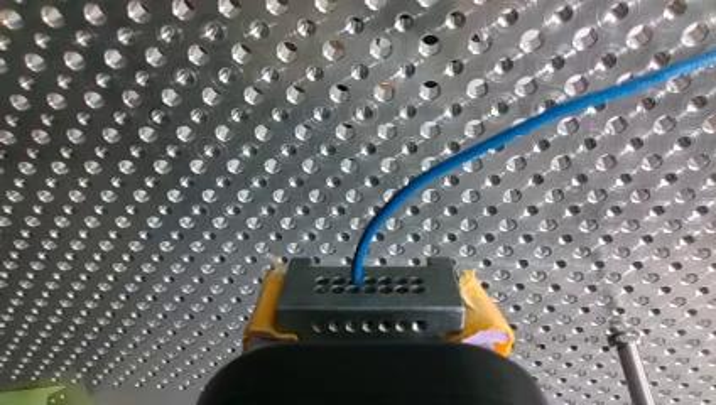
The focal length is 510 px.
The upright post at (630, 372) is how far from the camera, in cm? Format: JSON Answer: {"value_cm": 30.5}
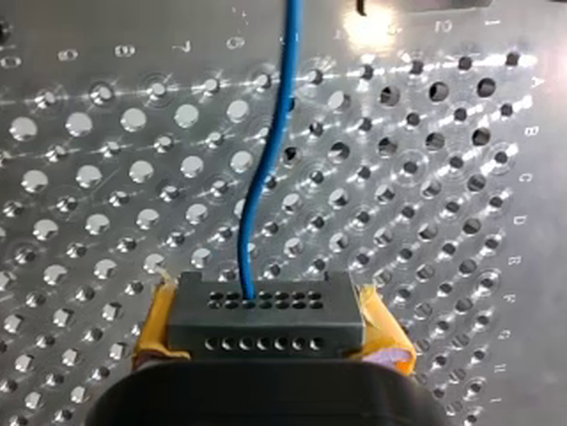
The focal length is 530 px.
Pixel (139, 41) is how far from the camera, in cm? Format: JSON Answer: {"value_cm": 19.2}
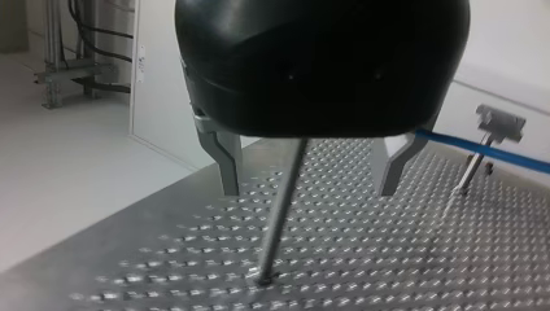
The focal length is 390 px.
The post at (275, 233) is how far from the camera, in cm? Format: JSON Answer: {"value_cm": 28.4}
